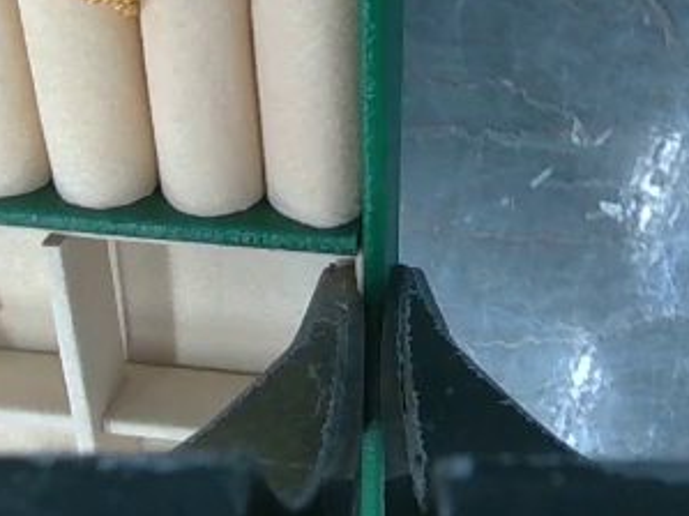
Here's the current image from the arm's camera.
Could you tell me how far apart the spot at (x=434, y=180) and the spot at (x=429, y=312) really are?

16.4 cm

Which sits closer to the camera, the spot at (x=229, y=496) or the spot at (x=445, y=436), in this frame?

The spot at (x=229, y=496)

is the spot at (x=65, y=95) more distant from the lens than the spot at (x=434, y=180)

No

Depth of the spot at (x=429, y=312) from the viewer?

12.0 cm

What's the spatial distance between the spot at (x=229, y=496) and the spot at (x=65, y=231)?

11.1 cm

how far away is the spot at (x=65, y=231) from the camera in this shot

14.0 cm

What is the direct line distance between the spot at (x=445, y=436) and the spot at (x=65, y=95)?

7.2 cm

